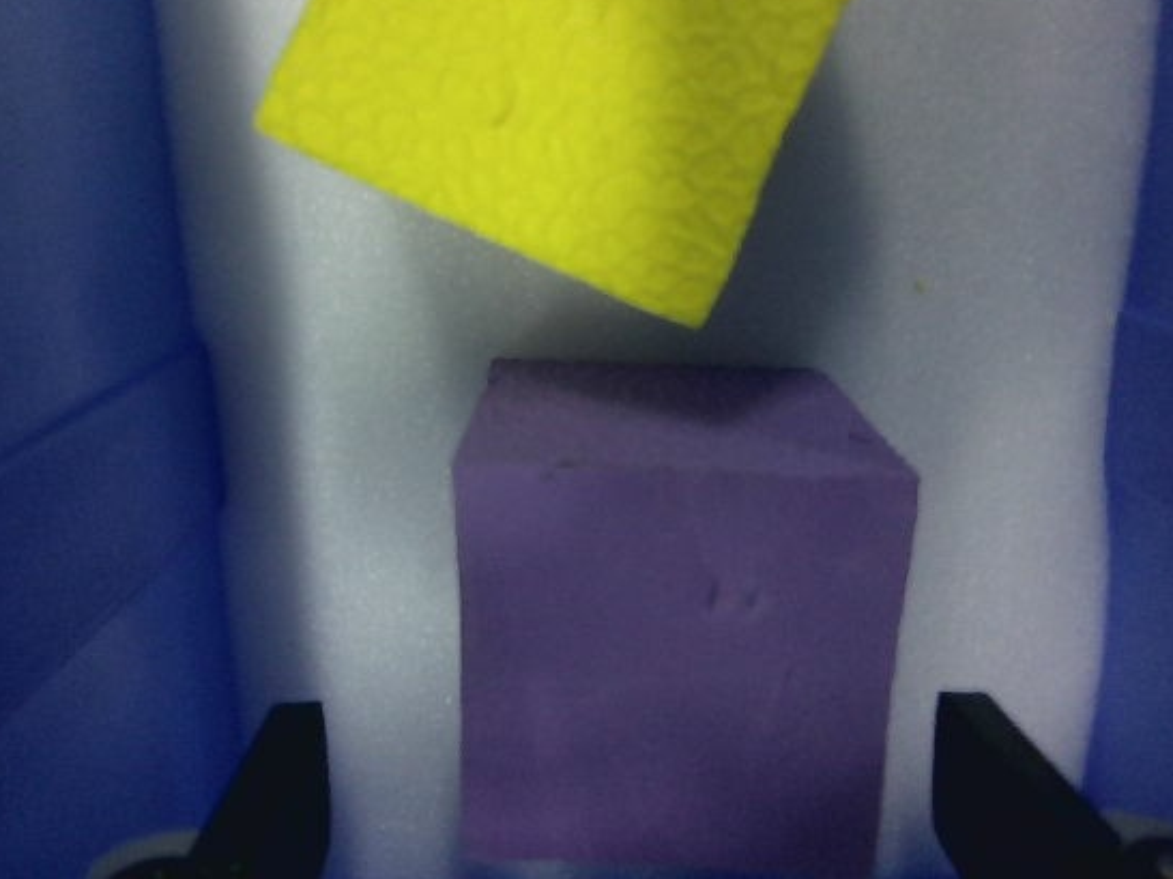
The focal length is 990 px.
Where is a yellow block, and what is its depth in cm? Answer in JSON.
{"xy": [583, 65], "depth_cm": 11.6}
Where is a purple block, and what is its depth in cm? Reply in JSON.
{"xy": [679, 620], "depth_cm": 12.8}
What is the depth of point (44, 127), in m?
0.14
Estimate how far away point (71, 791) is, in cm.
14.3
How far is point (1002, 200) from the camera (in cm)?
17.3
